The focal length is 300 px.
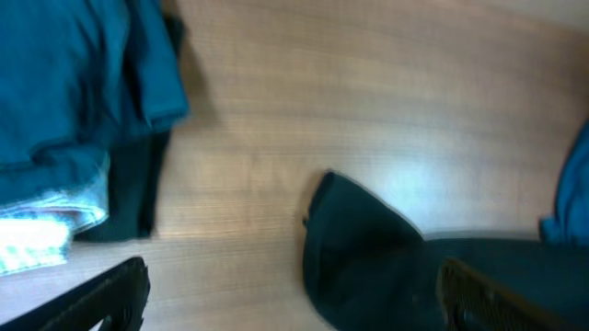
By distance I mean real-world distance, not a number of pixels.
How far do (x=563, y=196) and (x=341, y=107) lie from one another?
478 mm

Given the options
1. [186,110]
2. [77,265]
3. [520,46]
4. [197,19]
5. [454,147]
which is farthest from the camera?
[520,46]

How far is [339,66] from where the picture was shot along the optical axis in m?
0.413

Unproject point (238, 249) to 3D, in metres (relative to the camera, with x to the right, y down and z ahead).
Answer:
(-0.067, 0.099, 0.354)

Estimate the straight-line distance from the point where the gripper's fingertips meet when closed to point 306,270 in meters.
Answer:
0.300

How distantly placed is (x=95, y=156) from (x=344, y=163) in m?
0.286

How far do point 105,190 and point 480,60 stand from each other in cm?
58.4

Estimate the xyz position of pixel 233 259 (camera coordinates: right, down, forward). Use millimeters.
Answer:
(-73, 110, 351)

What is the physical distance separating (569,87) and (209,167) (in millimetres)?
705

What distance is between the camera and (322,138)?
0.399 meters

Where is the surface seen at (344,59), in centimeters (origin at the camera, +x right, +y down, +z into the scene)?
(6.9, -15.0, 41.7)

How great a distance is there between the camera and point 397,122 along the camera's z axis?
441 mm

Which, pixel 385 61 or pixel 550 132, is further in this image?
pixel 550 132

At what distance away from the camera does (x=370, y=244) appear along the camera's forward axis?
404 mm

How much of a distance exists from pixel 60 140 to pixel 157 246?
16.7cm

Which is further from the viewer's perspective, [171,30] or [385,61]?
[385,61]

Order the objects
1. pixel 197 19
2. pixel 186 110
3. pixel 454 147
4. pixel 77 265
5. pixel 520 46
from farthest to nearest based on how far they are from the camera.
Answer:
pixel 520 46
pixel 454 147
pixel 197 19
pixel 77 265
pixel 186 110

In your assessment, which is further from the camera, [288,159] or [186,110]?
[288,159]

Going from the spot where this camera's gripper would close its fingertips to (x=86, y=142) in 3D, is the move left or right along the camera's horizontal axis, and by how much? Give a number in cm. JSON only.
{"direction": "left", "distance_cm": 15.2}

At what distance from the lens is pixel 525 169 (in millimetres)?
532

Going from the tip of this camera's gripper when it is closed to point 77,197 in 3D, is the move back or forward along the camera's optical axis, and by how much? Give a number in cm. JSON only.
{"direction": "forward", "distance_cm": 15.3}

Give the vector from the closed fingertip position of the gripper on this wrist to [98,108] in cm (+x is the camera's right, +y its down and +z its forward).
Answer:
(-15.0, -7.8, 13.3)

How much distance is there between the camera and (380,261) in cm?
38.9

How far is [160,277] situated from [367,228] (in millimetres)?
261

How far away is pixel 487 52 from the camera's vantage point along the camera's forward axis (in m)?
0.514

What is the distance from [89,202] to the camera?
0.256m

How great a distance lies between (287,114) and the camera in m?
0.384
